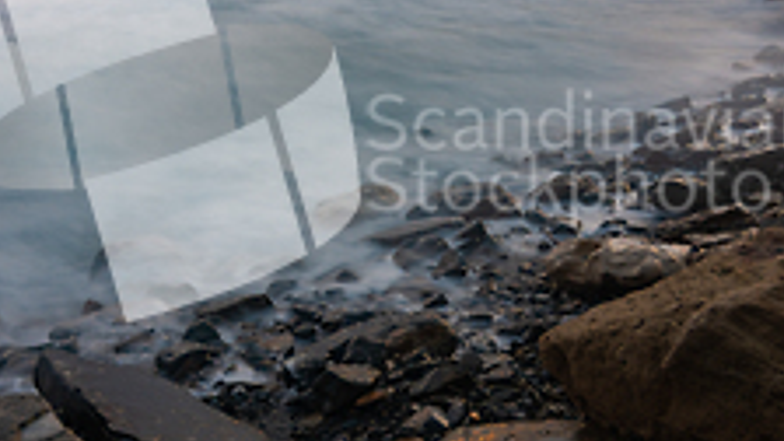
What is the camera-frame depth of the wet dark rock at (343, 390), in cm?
284.0
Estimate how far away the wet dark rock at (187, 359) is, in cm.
325.8
